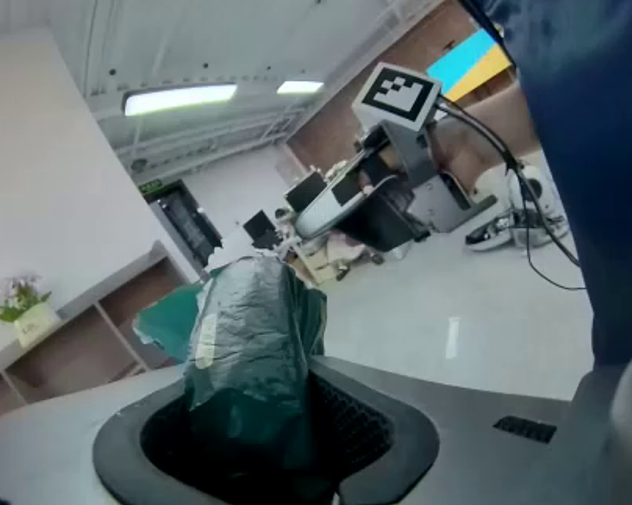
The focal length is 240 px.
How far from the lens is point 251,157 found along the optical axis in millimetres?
4174

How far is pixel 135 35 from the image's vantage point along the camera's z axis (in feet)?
3.15

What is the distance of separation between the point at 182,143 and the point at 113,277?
2.63 metres

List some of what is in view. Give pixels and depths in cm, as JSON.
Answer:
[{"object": "pack", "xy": [254, 346], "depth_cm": 9.2}]

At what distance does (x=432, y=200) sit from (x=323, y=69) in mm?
4559

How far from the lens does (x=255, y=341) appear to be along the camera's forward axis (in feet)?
0.30

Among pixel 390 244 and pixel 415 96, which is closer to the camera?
pixel 415 96

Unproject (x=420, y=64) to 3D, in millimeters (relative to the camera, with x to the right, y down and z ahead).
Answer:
(1900, -3048, 3299)

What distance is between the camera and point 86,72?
0.89 meters

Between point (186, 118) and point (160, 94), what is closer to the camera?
point (160, 94)

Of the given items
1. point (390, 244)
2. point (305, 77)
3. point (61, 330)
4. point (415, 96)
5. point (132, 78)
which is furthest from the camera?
point (305, 77)

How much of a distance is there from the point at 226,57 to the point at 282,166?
104.30 inches

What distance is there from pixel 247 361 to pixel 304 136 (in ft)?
16.64

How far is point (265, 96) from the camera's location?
3.00 metres

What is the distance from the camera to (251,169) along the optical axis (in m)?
4.08

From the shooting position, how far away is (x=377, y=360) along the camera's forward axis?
156.1 centimetres

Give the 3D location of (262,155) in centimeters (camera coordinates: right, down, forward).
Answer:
(-102.2, -195.3, 440.5)

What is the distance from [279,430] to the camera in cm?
7.6
